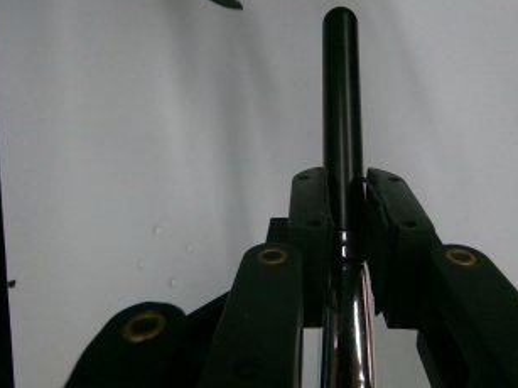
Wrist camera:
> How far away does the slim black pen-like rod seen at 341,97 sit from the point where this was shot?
Roughly 95 mm.
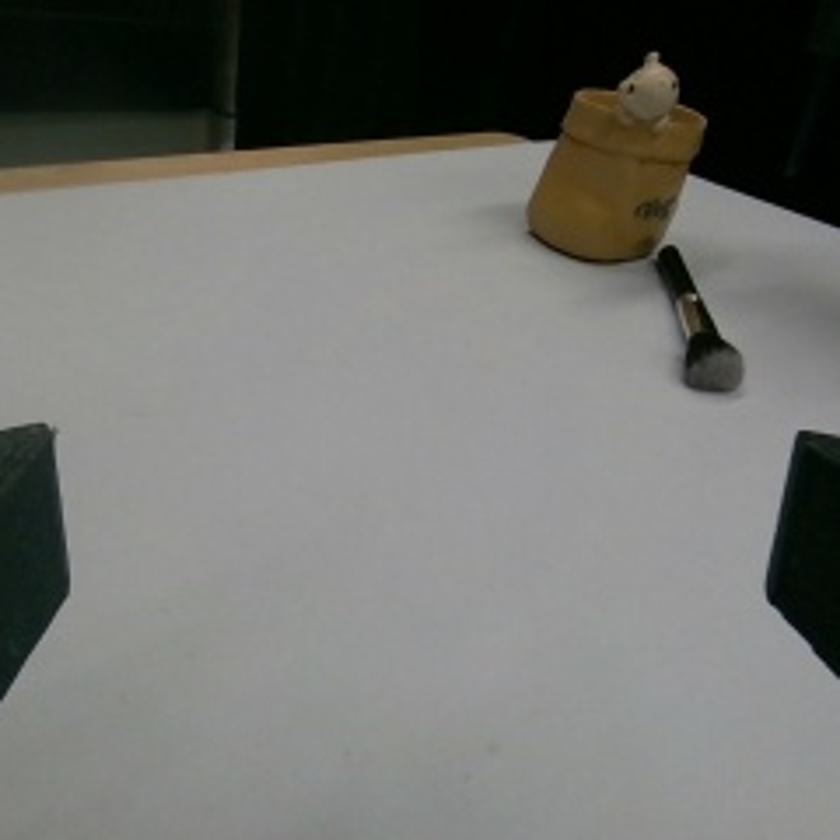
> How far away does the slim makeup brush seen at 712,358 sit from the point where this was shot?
Roughly 317 mm.
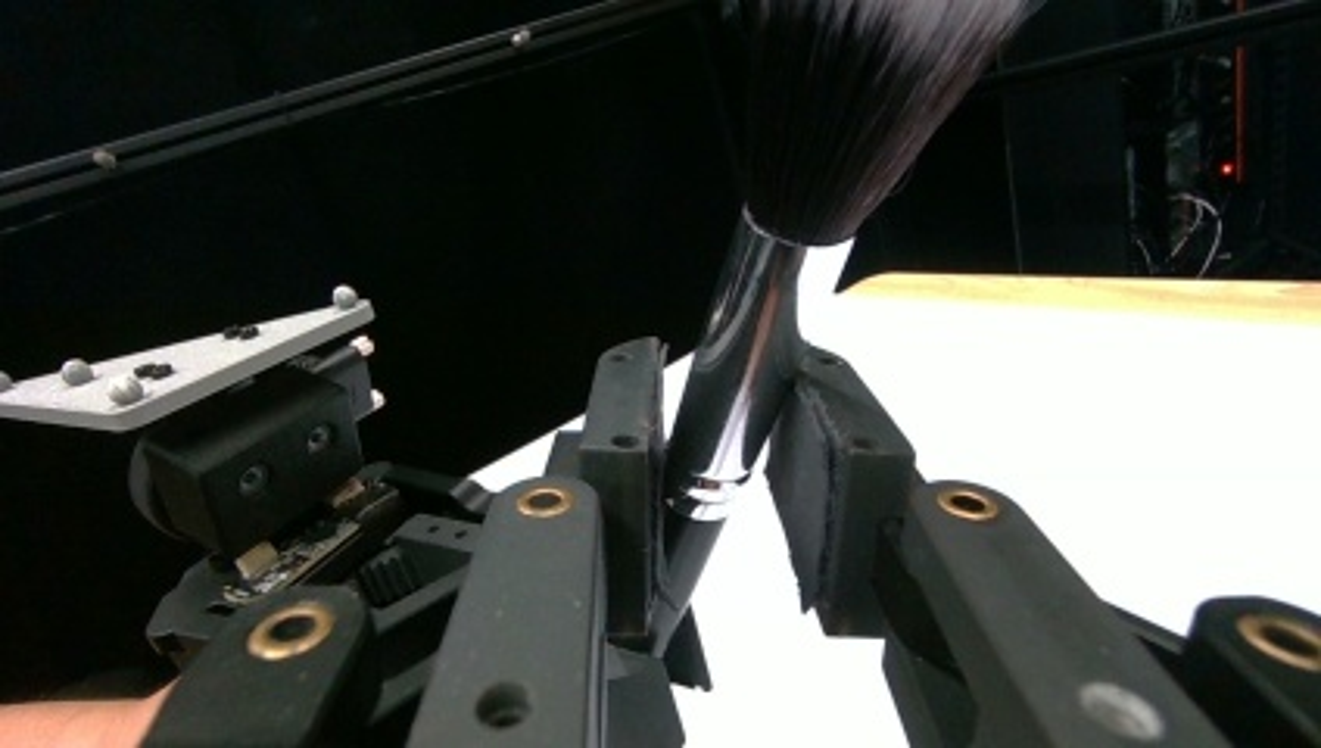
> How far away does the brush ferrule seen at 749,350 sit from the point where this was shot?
Roughly 88 mm.
